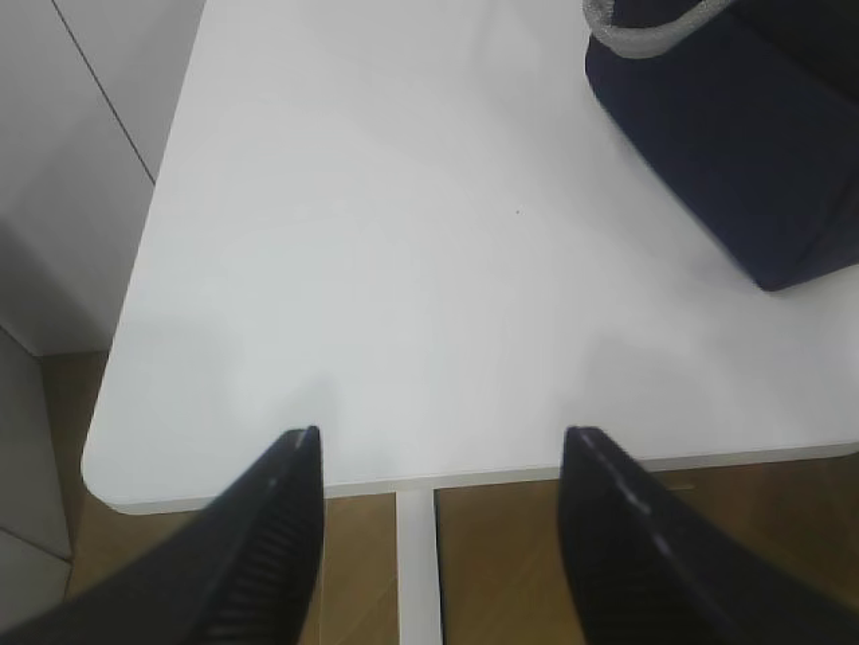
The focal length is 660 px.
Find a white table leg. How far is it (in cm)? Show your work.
Pixel: (418, 566)
Edge pixels: (397, 568), (436, 566)
Span in the image = sqrt((436 - 397)^2 + (568 - 566)^2) = 39 px
Real span ≈ 4.9 cm
Depth = focal length * real span / span in the image = 660 * 4.9 / 39 = 82.9 cm
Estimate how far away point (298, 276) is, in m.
0.436
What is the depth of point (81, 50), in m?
0.811
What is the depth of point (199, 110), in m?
0.542
